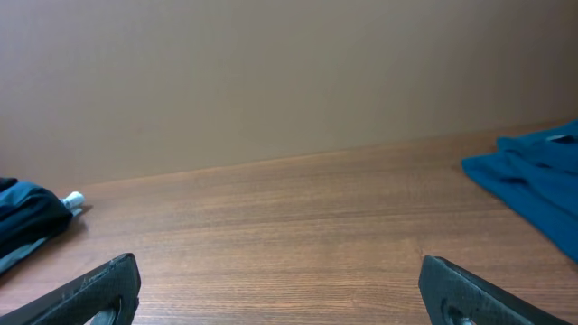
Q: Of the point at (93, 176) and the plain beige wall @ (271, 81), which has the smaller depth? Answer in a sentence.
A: The plain beige wall @ (271, 81) sits closer.
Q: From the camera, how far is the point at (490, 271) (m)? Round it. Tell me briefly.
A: Roughly 0.29 meters from the viewpoint.
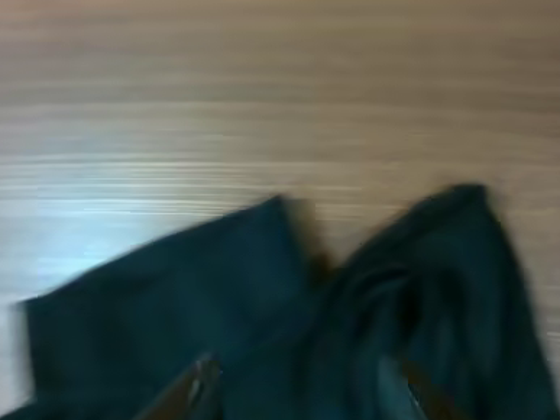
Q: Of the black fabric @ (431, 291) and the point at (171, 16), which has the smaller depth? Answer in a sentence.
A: The black fabric @ (431, 291) sits closer.
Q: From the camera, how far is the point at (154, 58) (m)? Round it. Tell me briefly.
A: Roughly 0.35 meters from the viewpoint.
